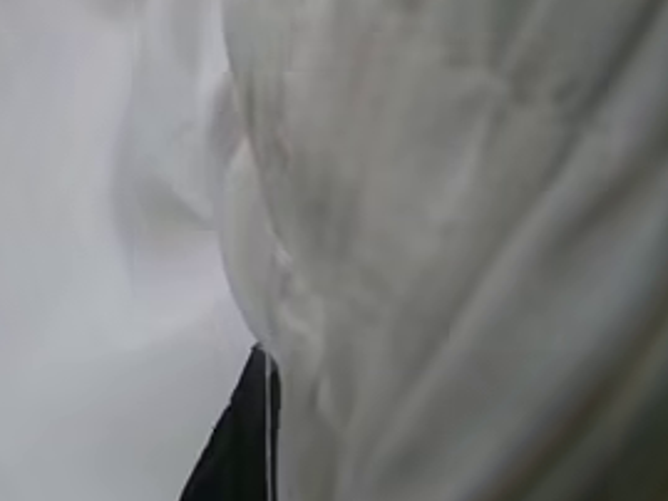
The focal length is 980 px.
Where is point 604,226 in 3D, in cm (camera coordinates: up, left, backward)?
(0.2, -2.4, -9.0)

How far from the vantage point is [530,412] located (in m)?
0.088

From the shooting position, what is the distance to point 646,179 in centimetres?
8.8

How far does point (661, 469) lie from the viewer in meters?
0.088

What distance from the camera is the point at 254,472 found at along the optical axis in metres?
0.086

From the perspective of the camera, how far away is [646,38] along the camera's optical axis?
0.085 m

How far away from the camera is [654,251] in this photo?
89mm

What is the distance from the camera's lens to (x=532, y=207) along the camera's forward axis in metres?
0.093

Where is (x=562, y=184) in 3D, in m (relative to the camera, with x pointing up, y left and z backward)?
(0.006, -0.021, -0.091)

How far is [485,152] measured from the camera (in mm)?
92

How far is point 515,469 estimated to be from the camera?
0.279 feet

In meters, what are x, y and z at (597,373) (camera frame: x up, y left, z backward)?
(-0.011, -0.023, -0.088)
